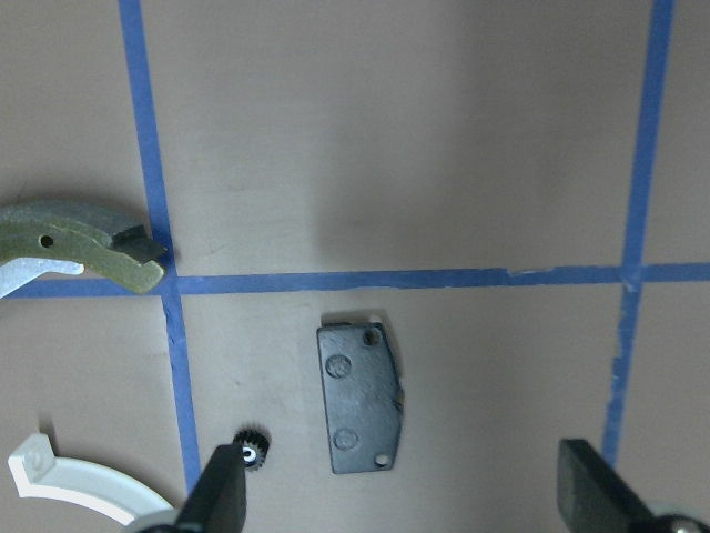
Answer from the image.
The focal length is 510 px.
The gear at <255, 444> sideways from the fingers: how far?
Left: 3 inches.

Along the line the hand is pointing, how far ahead of the fingertips does the gear at <255, 444> lie?
5 inches.

